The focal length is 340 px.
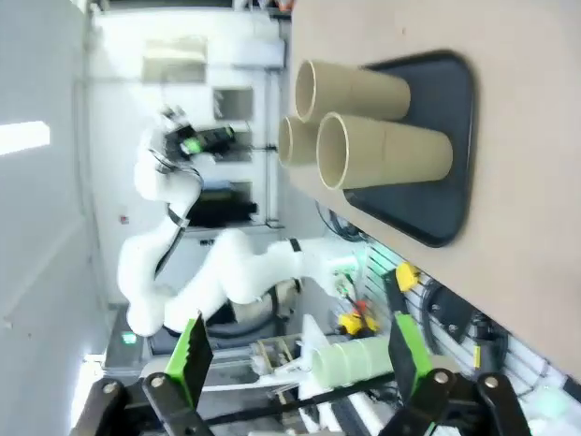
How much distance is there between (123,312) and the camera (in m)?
4.08

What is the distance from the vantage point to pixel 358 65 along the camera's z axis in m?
0.60

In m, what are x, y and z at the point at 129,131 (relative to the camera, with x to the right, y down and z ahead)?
(-1.969, -1.073, 3.757)

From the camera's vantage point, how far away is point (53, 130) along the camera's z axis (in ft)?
9.11

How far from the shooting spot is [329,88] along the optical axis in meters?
0.41

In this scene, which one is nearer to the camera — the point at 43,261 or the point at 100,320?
the point at 43,261

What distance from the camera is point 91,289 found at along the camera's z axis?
3.62 meters

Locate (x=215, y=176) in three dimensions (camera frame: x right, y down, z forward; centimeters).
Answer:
(-90.6, -50.7, 403.0)

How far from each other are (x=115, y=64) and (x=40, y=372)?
3.53 m

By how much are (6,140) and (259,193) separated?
9.613 feet

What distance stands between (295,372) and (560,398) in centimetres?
79.6

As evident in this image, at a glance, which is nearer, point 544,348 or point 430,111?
point 544,348

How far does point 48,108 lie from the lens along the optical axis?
259.9cm

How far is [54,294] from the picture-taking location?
101.79 inches

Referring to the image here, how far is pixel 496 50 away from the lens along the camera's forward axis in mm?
299

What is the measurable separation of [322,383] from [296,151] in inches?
17.97

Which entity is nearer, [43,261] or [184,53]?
[43,261]

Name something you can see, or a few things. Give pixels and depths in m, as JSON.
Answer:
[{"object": "cups", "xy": [389, 150], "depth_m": 0.357}]
